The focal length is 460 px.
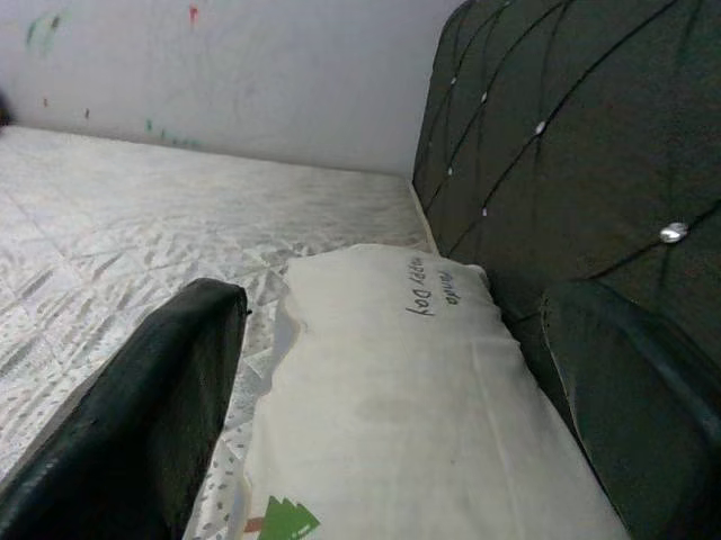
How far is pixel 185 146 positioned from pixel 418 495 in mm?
1356

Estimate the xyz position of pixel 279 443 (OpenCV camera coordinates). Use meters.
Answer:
(-0.072, 0.155, 0.399)

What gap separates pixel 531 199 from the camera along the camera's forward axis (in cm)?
62.1

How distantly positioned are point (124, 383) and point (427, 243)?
102.5cm

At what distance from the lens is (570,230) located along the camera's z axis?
0.52m

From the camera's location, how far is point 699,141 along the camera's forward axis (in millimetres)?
359

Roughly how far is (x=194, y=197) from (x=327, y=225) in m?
0.34

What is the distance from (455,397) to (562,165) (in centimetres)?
31.8

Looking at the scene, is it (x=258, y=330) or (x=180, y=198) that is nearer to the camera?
(x=258, y=330)

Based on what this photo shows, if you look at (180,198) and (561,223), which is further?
(180,198)

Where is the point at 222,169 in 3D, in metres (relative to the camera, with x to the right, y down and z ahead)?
(-0.398, -0.276, 1.302)

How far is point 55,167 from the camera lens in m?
1.15

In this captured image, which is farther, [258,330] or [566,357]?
[258,330]

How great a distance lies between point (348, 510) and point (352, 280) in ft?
0.99

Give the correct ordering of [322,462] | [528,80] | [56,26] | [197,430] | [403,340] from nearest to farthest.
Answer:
[197,430], [322,462], [403,340], [528,80], [56,26]

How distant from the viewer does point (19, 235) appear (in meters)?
0.85

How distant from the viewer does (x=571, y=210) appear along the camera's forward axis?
1.713 feet

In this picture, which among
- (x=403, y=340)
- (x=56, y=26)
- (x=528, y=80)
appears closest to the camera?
(x=403, y=340)

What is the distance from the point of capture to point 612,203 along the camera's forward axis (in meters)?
0.45

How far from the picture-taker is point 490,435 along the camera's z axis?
38.7 centimetres

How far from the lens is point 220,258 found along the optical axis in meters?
0.88

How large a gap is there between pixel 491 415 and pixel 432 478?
89mm

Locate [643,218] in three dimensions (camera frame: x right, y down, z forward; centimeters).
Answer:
(24.9, -4.2, 40.5)
